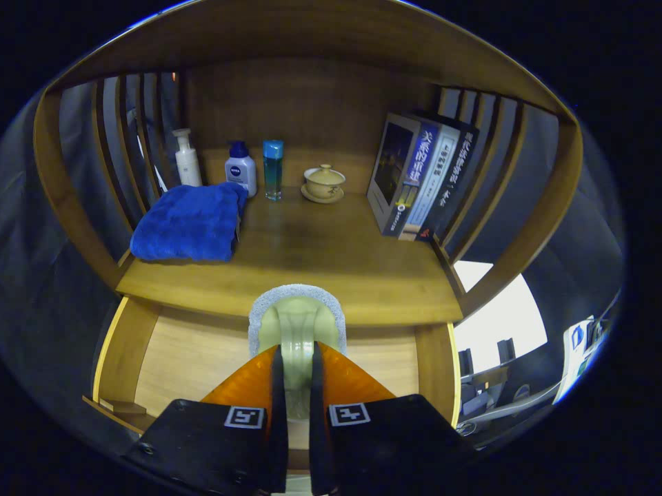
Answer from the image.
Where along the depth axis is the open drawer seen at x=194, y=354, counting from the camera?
Roughly 28.8 cm.
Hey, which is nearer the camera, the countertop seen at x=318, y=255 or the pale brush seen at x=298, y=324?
The pale brush.
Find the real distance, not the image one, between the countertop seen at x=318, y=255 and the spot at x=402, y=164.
Roughly 22.1 cm.
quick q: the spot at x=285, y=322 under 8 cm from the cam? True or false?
False.
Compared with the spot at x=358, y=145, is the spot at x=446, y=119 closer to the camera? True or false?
True.
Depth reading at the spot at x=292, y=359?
Roughly 12.1 cm.
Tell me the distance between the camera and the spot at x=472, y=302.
Roughly 28.1 cm.
